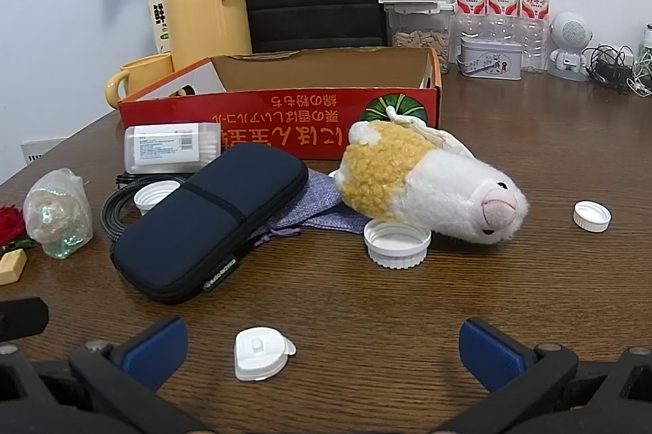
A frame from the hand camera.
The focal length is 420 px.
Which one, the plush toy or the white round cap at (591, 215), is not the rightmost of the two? The plush toy.
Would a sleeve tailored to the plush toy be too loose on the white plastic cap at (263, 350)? Yes.
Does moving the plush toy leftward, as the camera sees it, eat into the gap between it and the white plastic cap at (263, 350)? Yes.
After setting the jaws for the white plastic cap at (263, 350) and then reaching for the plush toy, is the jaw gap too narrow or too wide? Too narrow.
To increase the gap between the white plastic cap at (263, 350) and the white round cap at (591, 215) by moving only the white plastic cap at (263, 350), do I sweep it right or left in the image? Left.
